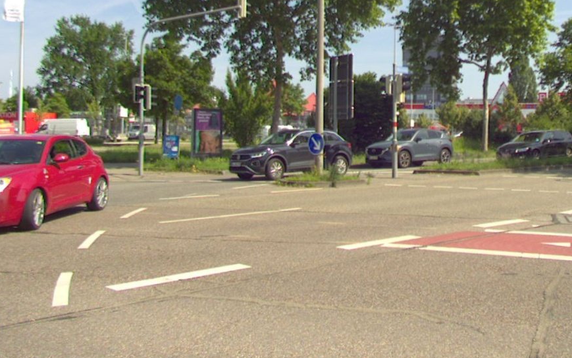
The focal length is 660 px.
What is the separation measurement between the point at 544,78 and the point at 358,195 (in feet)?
117

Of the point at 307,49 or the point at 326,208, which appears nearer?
the point at 326,208

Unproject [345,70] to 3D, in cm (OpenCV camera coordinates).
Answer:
(279, -490, 3038)

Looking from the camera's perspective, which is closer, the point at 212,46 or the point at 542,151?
the point at 542,151

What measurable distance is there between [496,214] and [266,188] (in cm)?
714

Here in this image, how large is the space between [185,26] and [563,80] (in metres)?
32.5

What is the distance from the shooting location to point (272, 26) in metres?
27.6

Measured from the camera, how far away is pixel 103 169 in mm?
13029

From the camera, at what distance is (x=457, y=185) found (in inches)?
708

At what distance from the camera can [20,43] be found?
120 ft

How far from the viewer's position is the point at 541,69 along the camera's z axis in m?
38.8

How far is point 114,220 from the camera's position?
11554mm

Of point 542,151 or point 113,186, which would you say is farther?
point 542,151

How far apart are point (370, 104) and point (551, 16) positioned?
12.0 meters

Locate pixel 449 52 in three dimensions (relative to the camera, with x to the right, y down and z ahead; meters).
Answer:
(9.46, -7.05, 36.73)

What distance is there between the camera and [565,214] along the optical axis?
11921mm

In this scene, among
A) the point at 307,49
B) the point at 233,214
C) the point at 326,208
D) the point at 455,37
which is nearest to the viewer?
the point at 233,214

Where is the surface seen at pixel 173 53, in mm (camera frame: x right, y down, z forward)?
(-6797, -7467, 40691)

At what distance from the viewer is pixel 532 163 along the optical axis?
76.1 feet

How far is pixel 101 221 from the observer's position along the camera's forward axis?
1153 centimetres

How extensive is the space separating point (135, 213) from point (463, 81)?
31.5m

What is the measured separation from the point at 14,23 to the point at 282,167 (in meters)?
23.0

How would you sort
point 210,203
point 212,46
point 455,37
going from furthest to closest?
point 455,37 → point 212,46 → point 210,203
